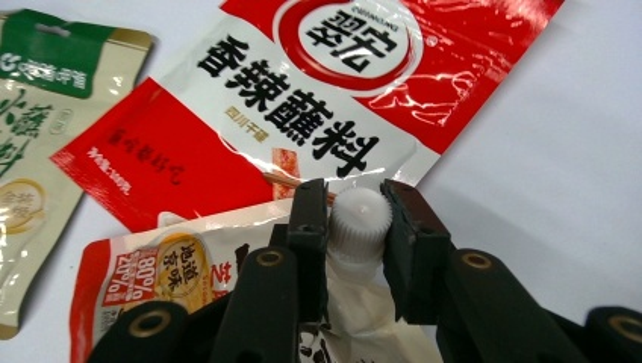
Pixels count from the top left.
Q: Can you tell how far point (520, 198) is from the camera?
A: approx. 5.6 inches
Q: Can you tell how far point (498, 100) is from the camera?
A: approx. 6.1 inches
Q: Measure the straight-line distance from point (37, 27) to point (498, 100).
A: approx. 10.8 inches
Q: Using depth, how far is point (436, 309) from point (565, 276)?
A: approx. 3.5 inches
